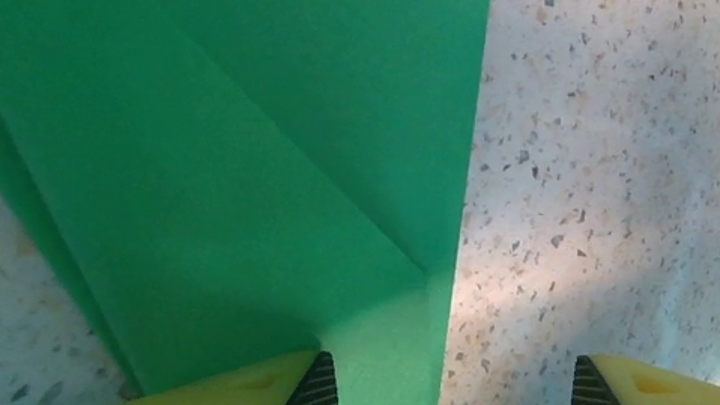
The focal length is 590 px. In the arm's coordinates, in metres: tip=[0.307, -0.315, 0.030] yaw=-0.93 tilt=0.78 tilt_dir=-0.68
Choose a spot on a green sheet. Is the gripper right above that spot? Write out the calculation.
Green sheet: pixel (224, 71)
Spot straight below the gripper: (386, 334)
Error right in the picture ≈ -0.024 m
Error up in the picture ≈ 0.049 m
Picture right, in the arm's axes = (cos(yaw), sin(yaw)) = (cos(-0.93), sin(-0.93)) = (0.598, -0.802)
Picture up, in the arm's axes = (-sin(yaw), cos(yaw)) = (0.802, 0.598)
Move = error right × picture right + error up × picture up = -0.024 × (0.598, -0.802) + 0.049 × (0.802, 0.598) = (0.025, 0.049) m
New position = tip + move = (0.307, -0.315) + (0.025, 0.049) = (0.332, -0.266) m
Distance to move = √(0.025² + 0.049²) = 0.055 m
Lined up (within 0.02 m)? 0.055 ≥ 0.02, so no
